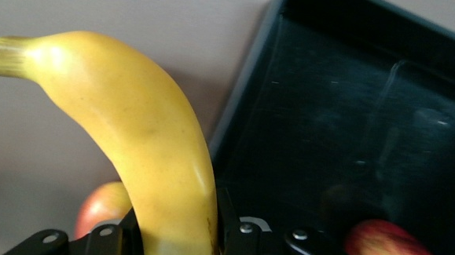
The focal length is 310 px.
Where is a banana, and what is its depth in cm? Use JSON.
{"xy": [127, 103], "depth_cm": 11.0}
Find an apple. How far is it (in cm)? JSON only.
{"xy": [377, 243], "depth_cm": 26.9}
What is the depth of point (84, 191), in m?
0.306
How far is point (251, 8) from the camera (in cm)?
27.0
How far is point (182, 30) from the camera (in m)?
0.273
